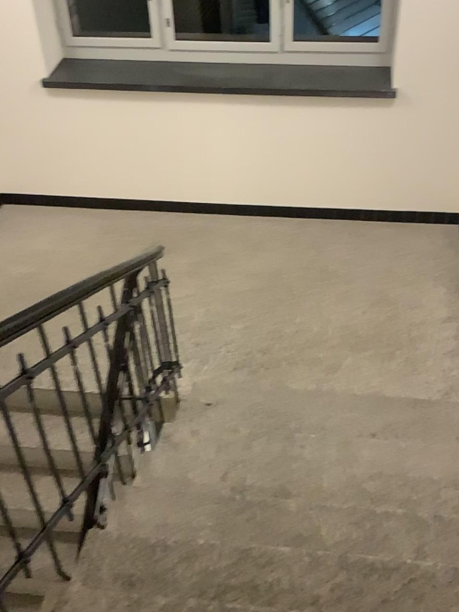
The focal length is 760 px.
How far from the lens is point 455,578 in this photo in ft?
7.59

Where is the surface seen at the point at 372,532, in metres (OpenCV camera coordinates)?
(0.49, 0.78, 2.60)

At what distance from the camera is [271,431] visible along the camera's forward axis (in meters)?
3.55

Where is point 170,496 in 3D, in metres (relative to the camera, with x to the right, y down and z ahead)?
(-0.22, 0.72, 2.88)

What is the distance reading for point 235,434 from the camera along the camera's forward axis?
3518mm

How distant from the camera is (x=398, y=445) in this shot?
340cm

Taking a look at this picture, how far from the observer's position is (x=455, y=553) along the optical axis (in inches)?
96.4

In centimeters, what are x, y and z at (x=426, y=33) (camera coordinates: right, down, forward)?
(122, -168, 473)

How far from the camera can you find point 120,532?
8.42 ft

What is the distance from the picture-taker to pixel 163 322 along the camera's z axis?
3.66m

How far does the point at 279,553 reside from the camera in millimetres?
2464

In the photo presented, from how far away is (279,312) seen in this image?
15.9ft
